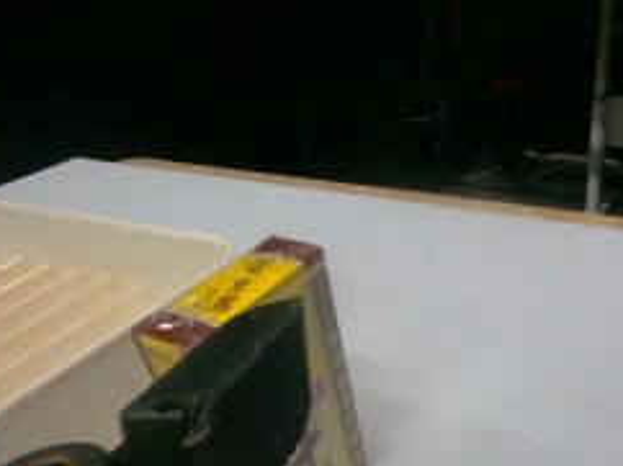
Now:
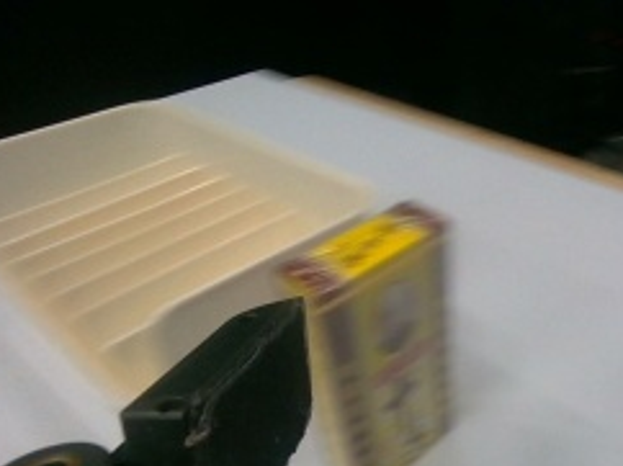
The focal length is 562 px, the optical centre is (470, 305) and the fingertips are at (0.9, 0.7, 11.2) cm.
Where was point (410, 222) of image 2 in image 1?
[278, 257]
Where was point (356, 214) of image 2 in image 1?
[213, 271]
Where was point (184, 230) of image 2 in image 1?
[8, 328]
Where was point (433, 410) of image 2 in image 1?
[347, 458]
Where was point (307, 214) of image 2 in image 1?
[157, 285]
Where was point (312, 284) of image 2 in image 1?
[184, 337]
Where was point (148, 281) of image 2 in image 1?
out of view
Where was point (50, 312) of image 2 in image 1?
out of view
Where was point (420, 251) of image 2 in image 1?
[297, 283]
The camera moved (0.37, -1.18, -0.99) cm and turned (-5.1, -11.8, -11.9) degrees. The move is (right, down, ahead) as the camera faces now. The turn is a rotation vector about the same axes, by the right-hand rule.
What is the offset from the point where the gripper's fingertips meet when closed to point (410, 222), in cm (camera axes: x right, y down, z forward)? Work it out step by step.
Match in image 1: (278, 257)
Lens distortion: small
With the camera's turn undone = (278, 257) rotated by (5.1, 11.8, 11.9) degrees = (416, 184)
Shift in y = 184 - 222 = -38 px
Pixels from centre = 184 - 305 = -121 px
Depth = (focal length · move down - pixels from centre · move ahead) / shift = (562 · (-1.18) - (-121) · (-0.99)) / (-38) = (-663.16 - 119.79) / (-38) = -782.95 / (-38) = 20.6 cm
Right of the camera = (x - centre x) · depth / focal length = (410 - 470) · 20.6 / 562 = -2.2 cm
Down from the camera = (y - centre y) · depth / focal length = (222 - 305) · 20.6 / 562 = -3.0 cm
From the fingertips = (right, down, depth) - fingertips = (-2.2, -3.0, 20.6) - (0.9, 0.7, 11.2) = (-3.1, -3.7, 9.4) cm
Would the fingertips close on that exact spot? no
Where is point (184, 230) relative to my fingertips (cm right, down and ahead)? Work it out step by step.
Match in image 1: (8, 328)
Lens distortion: small
With the camera's turn undone = (8, 328) rotated by (5.1, 11.8, 11.9) degrees = (182, 205)
Shift in y = 205 - 230 = -25 px
Pixels from centre = 205 - 305 = -100 px
Depth = (focal length · move down - pixels from centre · move ahead) / shift = (562 · (-1.18) - (-100) · (-0.99)) / (-25) = (-663.16 - 99) / (-25) = -762.16 / (-25) = 30.5 cm
Right of the camera ≈ -15.7 cm
Down from the camera ≈ -4.1 cm
From the fingertips = (right, down, depth) - fingertips = (-15.7, -4.1, 30.5) - (0.9, 0.7, 11.2) = (-16.6, -4.8, 19.3) cm
Would the fingertips close on that exact spot? no
